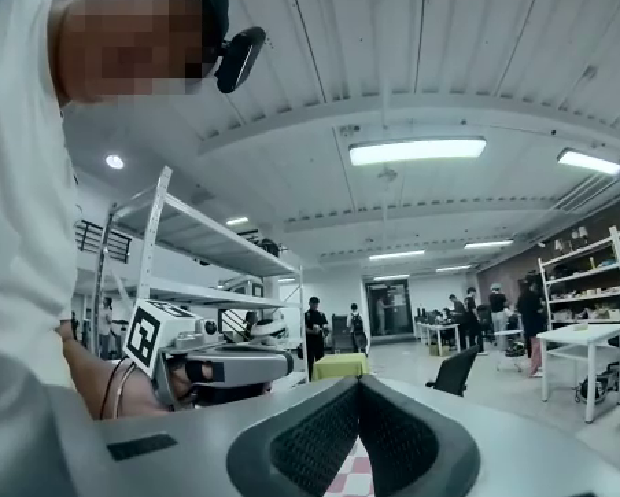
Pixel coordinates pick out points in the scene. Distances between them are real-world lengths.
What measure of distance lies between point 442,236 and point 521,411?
365.3cm

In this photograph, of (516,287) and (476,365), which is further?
(516,287)

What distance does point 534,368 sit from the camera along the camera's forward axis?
157.8cm

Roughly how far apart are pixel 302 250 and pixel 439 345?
387.6 centimetres

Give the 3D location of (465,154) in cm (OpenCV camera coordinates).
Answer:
(132.1, -89.1, 144.0)

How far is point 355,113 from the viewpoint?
145.0cm

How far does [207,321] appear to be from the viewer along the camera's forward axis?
252 mm

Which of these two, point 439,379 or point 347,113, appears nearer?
point 439,379

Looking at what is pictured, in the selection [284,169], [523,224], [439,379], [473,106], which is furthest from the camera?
[523,224]

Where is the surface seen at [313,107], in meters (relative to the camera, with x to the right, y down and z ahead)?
(-0.018, -1.169, 1.597)

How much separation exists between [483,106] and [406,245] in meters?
3.357

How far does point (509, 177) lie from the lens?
2.023 meters

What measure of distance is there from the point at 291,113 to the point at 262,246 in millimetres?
1278

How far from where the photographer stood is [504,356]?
2.672m

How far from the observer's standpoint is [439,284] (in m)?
4.132

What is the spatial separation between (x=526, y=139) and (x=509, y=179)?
840 millimetres

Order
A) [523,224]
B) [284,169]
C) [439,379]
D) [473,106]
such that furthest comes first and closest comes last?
1. [523,224]
2. [284,169]
3. [473,106]
4. [439,379]

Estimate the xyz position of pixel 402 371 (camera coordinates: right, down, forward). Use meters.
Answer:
(1.674, 2.337, 3.217)

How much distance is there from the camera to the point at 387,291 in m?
4.575

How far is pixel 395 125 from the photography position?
1716 mm

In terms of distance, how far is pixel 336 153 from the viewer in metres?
2.156

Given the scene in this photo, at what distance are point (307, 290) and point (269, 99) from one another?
162.99 inches

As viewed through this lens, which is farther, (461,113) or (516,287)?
(516,287)
